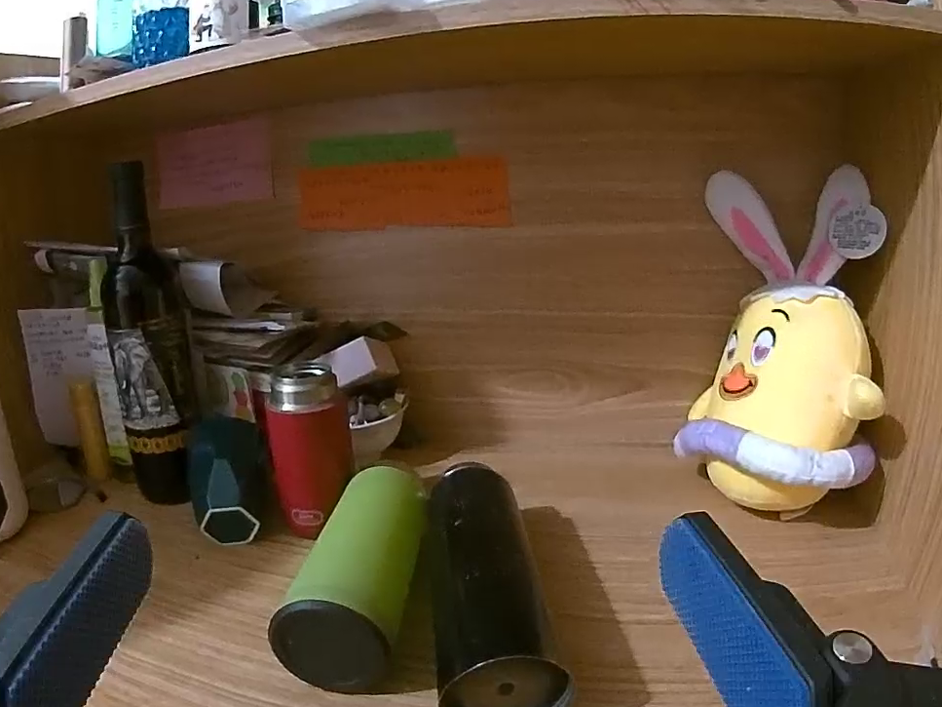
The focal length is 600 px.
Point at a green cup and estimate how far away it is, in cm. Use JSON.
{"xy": [358, 576], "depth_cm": 30.1}
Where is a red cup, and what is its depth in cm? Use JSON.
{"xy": [307, 450], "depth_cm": 41.7}
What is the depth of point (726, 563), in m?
0.087
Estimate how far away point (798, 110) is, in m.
0.418
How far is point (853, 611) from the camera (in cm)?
27.7
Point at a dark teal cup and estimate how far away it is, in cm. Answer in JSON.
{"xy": [229, 479], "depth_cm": 43.2}
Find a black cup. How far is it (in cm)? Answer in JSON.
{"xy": [495, 601], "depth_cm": 27.4}
